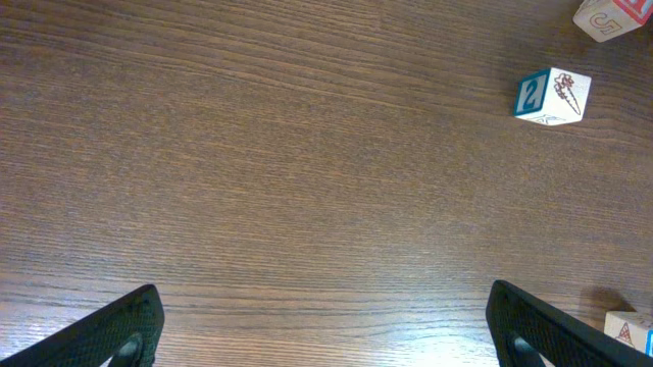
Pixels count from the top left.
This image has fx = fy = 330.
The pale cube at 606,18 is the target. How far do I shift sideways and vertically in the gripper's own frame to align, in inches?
Right: 7.8 in, up: 3.0 in

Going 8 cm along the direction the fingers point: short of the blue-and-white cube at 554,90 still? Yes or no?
Yes

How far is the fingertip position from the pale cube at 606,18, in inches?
Approximately 11.2 in

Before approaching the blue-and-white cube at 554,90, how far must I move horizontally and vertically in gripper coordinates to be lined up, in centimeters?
Right: 15.1 cm, up: 3.3 cm

